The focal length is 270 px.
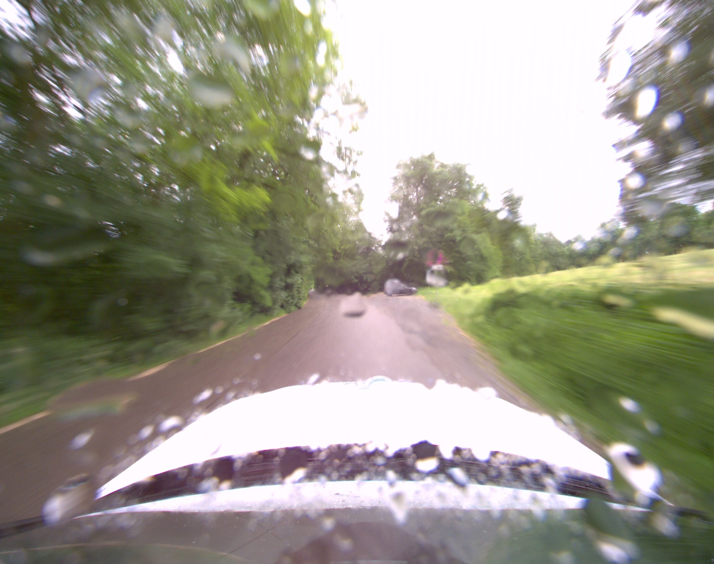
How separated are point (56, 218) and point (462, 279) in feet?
125

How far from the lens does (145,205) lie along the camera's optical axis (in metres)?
5.91

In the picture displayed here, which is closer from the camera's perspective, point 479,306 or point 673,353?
point 673,353

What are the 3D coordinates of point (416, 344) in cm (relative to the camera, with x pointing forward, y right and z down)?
(628, 129, 149)

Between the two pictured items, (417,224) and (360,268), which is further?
(360,268)

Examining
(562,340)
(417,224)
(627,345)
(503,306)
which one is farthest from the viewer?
(417,224)

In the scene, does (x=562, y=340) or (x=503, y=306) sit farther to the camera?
(x=503, y=306)

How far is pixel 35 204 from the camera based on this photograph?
409cm

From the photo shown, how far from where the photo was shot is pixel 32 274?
4590mm

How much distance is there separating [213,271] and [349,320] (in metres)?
5.93

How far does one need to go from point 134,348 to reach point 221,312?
2.10 meters

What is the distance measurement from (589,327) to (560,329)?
0.85 meters

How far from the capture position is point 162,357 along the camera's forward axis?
5.90m

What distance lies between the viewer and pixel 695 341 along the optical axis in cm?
373

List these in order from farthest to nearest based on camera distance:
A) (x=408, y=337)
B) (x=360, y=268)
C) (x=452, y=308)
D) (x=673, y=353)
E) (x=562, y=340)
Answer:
(x=360, y=268), (x=452, y=308), (x=408, y=337), (x=562, y=340), (x=673, y=353)

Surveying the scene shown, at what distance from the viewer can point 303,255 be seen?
66.6ft

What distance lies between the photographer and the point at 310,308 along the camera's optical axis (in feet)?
67.3

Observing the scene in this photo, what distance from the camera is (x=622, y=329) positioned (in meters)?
4.34

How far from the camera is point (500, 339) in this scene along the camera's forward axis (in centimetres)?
643

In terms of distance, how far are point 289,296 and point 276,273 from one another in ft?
11.6

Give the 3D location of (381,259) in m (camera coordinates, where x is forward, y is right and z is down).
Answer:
(43.30, 3.09, -3.40)

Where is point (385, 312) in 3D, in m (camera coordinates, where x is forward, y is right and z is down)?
(13.49, 1.17, 1.62)

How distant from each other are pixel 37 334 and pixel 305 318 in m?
9.36
